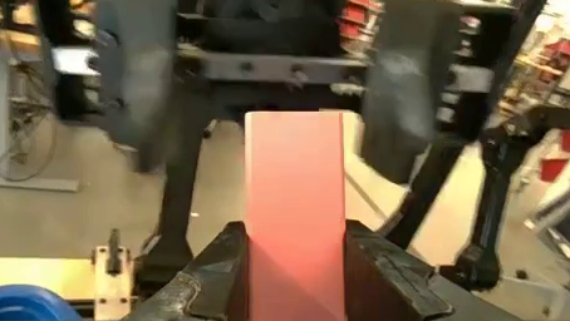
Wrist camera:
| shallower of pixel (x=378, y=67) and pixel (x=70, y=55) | pixel (x=378, y=67) |
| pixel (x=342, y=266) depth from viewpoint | 96 mm |
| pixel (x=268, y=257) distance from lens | 99 mm |
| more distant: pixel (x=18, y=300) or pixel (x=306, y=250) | pixel (x=18, y=300) |
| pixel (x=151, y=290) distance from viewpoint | 538 mm |
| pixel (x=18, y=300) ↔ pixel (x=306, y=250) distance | 420 mm |
